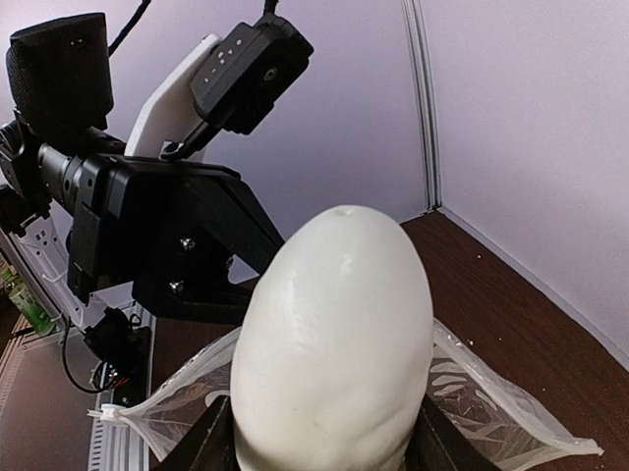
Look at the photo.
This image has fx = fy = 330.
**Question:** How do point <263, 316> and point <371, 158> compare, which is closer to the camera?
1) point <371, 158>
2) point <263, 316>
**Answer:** 2

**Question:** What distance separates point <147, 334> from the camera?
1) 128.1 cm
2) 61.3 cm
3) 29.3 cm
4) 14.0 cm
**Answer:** 2

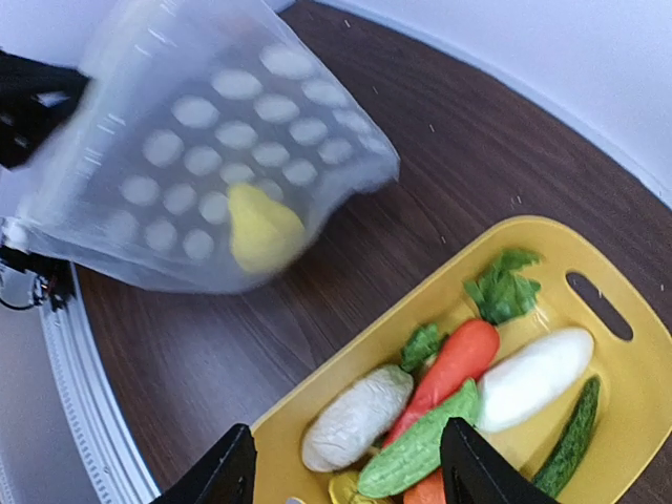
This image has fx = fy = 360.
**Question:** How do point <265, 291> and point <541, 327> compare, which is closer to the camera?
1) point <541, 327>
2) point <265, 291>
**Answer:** 1

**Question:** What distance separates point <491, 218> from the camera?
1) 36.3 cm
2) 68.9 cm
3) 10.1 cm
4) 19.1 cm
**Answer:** 1

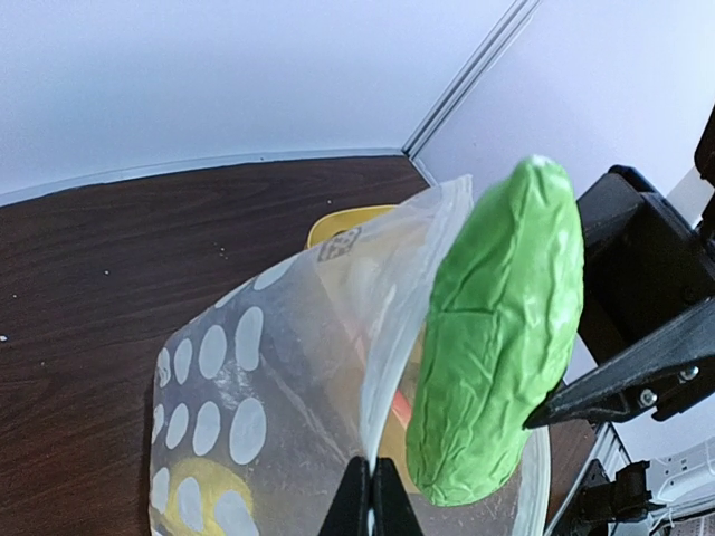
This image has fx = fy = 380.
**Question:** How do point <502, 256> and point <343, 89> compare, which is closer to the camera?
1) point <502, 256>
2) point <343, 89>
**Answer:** 1

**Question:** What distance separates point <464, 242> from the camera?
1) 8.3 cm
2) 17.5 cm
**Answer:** 1

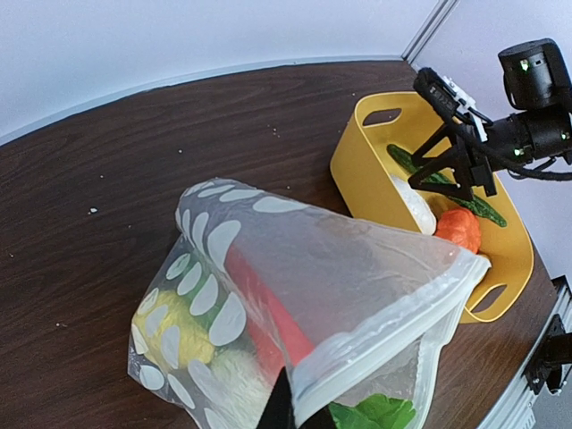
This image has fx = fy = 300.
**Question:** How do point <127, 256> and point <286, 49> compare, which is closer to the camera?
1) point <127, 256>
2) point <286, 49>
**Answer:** 1

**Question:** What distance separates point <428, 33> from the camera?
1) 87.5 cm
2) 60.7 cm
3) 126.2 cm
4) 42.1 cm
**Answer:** 2

